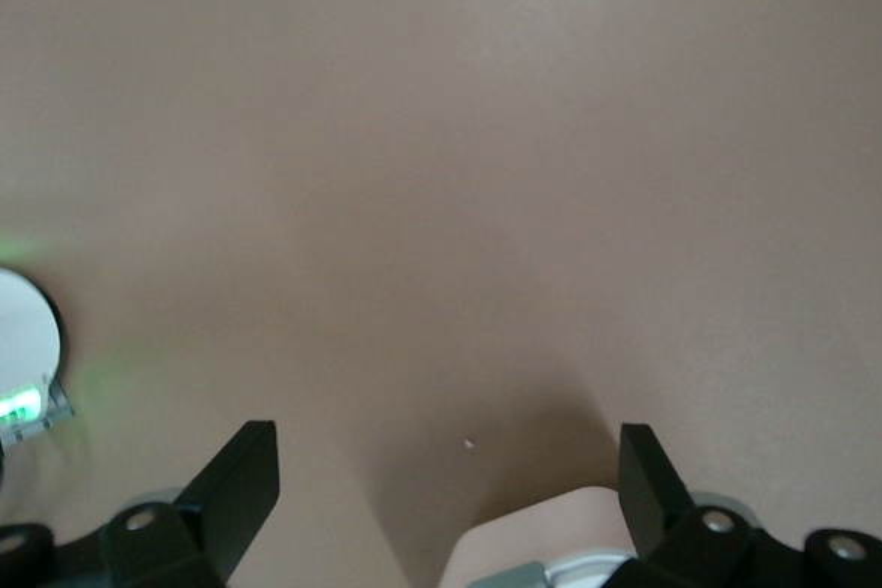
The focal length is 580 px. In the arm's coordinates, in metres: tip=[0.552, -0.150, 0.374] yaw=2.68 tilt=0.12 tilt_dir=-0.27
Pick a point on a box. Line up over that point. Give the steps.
Box: pixel (549, 543)
Spot straight below the gripper: (522, 256)
Error right in the image ≈ 0.025 m
Error up in the image ≈ -0.215 m
Image right, in the arm's axes = (cos(yaw), sin(yaw)) = (cos(2.68), sin(2.68)) = (-0.895, 0.445)
Image up, in the arm's axes = (-sin(yaw), cos(yaw)) = (-0.445, -0.895)
Move = error right × image right + error up × image up = 0.025 × (-0.895, 0.445) + (-0.215) × (-0.445, -0.895) = (0.073, 0.204) m
Target = tip + move = (0.552, -0.150) + (0.073, 0.204) = (0.625, 0.054) m
Distance to move = √(0.073² + 0.204²) = 0.217 m
Already lined up (within 0.02 m)? 0.217 ≥ 0.02, so no
